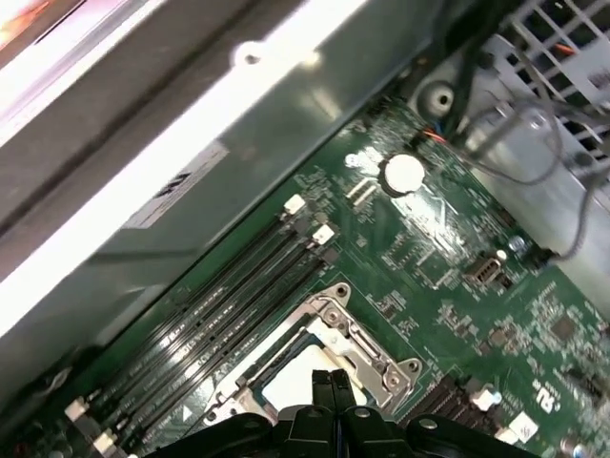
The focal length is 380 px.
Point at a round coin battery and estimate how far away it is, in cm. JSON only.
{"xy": [402, 172], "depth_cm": 19.9}
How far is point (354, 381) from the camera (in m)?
0.192
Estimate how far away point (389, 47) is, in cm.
14.6
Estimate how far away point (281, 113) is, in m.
0.113
